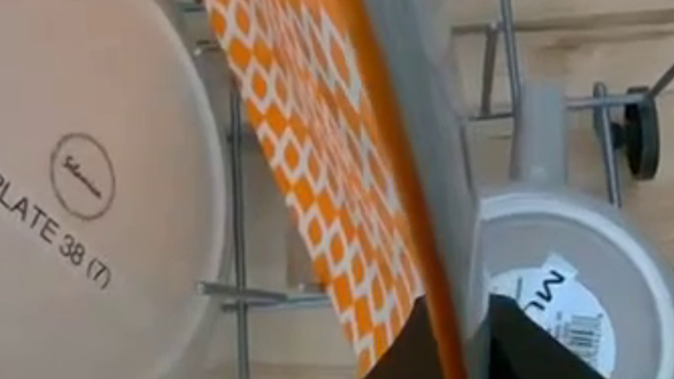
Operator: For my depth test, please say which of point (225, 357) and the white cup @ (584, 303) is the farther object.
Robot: point (225, 357)
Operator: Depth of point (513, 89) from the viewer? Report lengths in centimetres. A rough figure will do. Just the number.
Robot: 32
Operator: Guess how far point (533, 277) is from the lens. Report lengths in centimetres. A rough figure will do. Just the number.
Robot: 20
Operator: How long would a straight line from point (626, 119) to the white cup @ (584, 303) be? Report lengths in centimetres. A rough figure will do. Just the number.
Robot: 15
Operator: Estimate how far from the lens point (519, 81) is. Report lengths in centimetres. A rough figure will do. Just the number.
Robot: 33
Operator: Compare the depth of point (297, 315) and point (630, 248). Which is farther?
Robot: point (297, 315)
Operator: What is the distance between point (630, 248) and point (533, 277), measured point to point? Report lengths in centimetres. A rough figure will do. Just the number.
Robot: 3
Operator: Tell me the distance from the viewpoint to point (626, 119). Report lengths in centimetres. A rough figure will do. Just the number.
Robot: 31
